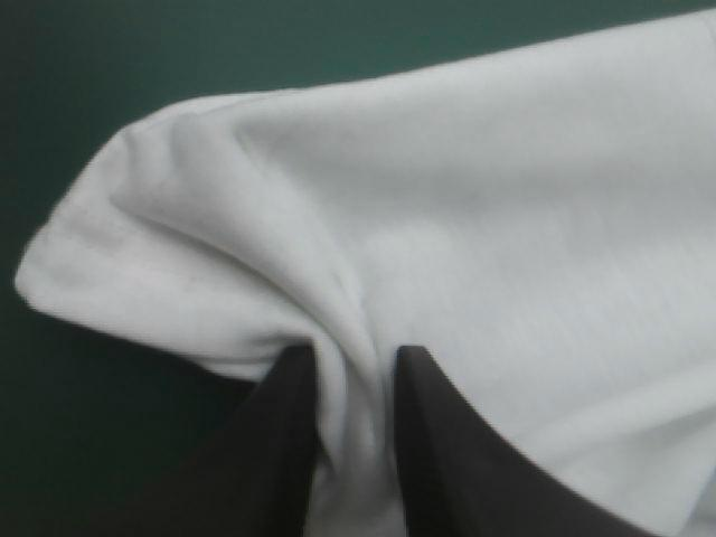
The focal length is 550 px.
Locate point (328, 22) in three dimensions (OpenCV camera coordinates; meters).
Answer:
(-0.005, -0.046, 0.118)

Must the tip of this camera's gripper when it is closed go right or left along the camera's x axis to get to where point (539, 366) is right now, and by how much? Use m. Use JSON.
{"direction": "right", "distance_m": 0.039}

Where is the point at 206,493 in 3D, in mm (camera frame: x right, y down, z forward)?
(-18, 30, 67)

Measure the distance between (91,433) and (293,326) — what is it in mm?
47

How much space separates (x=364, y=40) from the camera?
0.12 m

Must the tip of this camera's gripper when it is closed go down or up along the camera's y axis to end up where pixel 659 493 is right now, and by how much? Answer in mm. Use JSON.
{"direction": "down", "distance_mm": 25}

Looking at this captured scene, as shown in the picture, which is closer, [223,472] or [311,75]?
[223,472]

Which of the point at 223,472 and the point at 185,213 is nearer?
the point at 223,472

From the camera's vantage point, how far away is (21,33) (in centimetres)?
11.3

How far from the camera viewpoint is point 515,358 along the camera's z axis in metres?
0.12

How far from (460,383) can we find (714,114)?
81 mm

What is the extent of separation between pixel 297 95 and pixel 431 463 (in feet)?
0.23

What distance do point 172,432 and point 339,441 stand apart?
0.04 meters

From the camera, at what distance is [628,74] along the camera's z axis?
12.1 centimetres

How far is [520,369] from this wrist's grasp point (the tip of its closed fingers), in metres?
0.04

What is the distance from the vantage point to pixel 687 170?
0.12 metres

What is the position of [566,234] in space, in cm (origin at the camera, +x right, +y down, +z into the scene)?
(4.7, -0.1, 12.4)

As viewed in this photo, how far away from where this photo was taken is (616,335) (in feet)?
0.41

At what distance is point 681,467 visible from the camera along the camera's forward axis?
0.12 m

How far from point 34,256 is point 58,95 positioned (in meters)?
0.03

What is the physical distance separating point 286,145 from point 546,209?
58 mm

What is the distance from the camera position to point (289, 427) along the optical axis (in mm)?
85

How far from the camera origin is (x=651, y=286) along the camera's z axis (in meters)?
0.12

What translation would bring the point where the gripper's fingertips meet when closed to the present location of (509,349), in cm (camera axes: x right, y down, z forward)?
(3.2, -0.8, 0.0)
